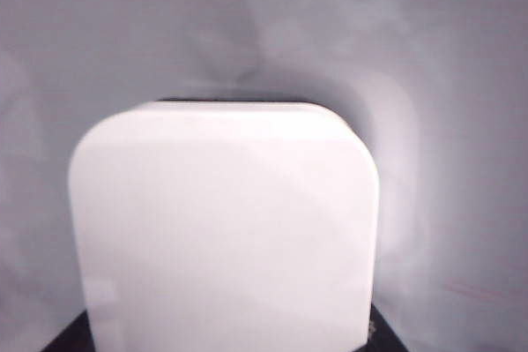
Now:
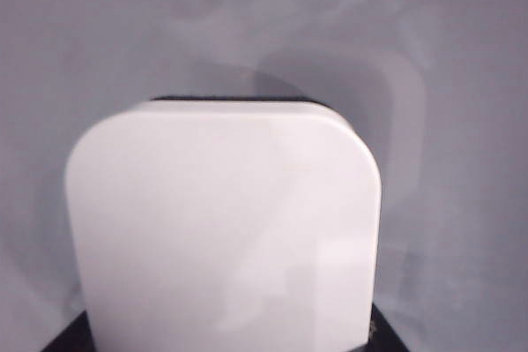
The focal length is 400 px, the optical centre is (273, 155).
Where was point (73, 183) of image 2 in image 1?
moved
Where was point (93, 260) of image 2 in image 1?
moved
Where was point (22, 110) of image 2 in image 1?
out of view
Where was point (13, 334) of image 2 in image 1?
out of view
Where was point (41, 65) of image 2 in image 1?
out of view
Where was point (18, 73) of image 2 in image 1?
out of view
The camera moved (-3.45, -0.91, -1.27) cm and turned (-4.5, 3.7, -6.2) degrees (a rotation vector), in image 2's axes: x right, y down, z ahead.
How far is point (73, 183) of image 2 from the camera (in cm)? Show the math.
In image 1: it moved, so can't triangulate
Depth ≈ 7.8 cm
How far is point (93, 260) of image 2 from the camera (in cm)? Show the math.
In image 1: it moved, so can't triangulate
Depth ≈ 8.4 cm
